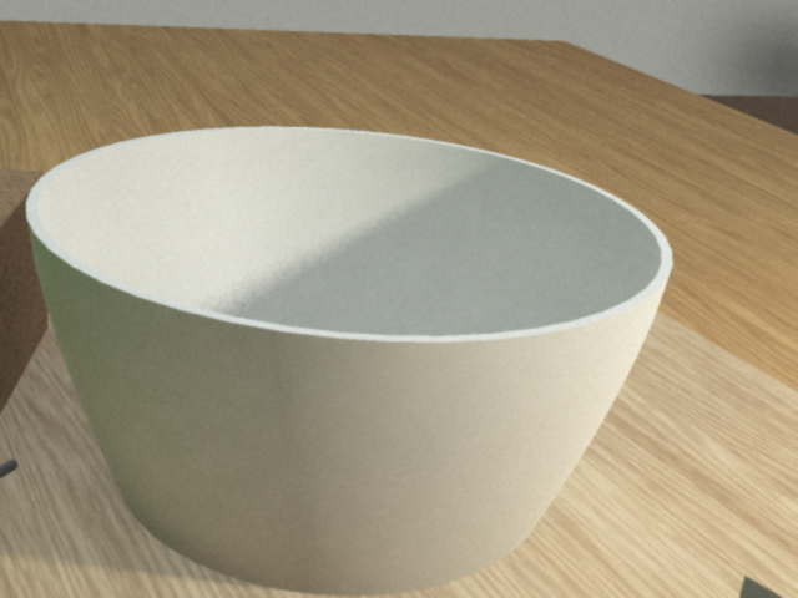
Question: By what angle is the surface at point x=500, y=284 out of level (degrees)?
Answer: 74

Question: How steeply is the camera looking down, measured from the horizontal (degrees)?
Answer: 22

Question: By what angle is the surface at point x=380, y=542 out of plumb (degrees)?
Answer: 19

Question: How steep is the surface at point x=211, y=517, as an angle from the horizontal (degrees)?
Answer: 71

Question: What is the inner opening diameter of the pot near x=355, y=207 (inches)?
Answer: 9

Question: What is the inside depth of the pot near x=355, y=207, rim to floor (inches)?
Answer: 4

